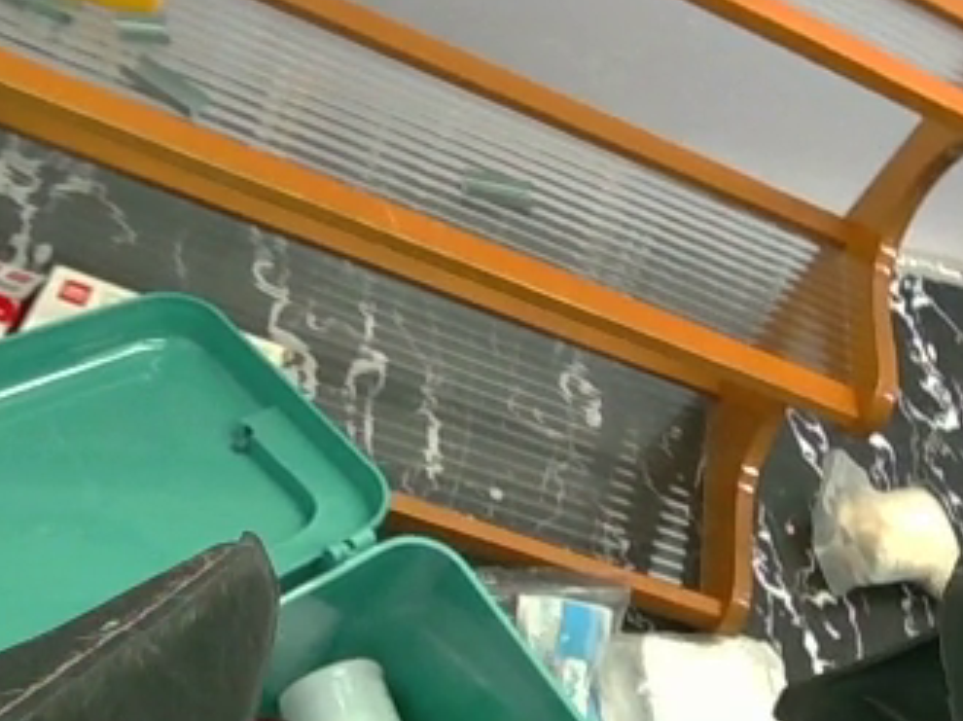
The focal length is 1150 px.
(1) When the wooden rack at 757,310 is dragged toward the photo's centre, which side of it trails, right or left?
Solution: Right
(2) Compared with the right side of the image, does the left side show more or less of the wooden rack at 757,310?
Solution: Less
